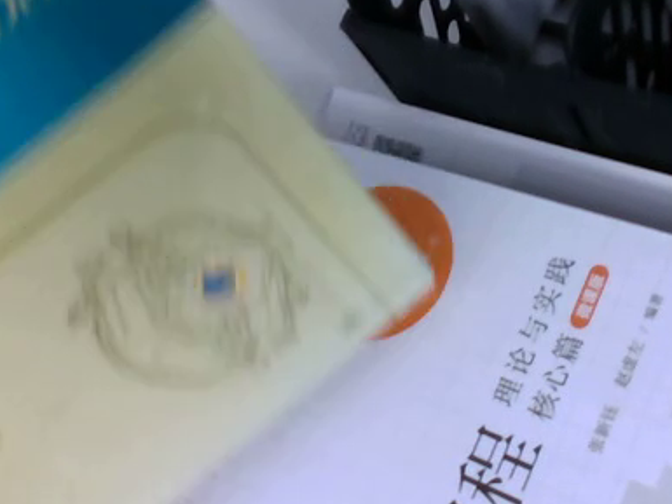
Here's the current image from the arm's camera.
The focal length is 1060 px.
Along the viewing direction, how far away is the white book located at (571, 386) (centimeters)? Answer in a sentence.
The z-distance from the camera to the white book located at (571, 386) is 28.6 cm.
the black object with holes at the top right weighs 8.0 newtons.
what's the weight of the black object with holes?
8.0 newtons
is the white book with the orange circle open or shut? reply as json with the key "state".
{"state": "shut"}
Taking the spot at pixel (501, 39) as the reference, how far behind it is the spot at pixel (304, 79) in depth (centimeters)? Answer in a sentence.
Along the optical axis, the spot at pixel (304, 79) is offset behind the spot at pixel (501, 39) by 6.2 cm.
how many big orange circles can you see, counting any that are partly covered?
there's one big orange circle.
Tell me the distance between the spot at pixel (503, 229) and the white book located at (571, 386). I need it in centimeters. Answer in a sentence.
Going straight from the spot at pixel (503, 229) to the white book located at (571, 386) covers 5.2 cm.
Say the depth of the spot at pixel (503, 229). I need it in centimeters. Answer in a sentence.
The estimated depth of the spot at pixel (503, 229) from the camera is 31.2 cm.
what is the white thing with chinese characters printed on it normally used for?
it's a book, so it's normally used for reading and learning.
